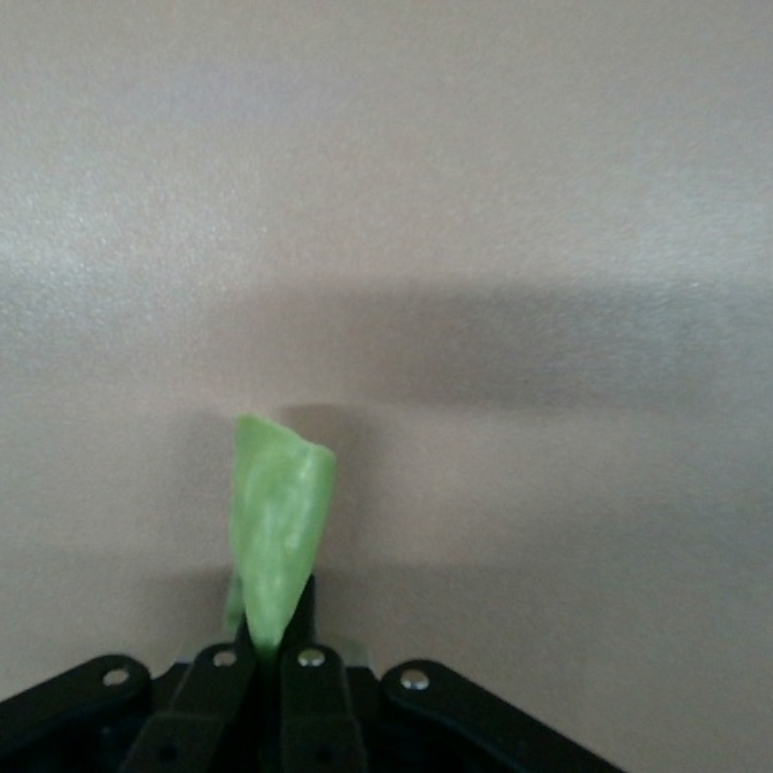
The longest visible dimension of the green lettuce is 4.6 centimetres.
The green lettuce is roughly 2.0 centimetres across.
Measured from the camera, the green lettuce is 12.6 centimetres away.
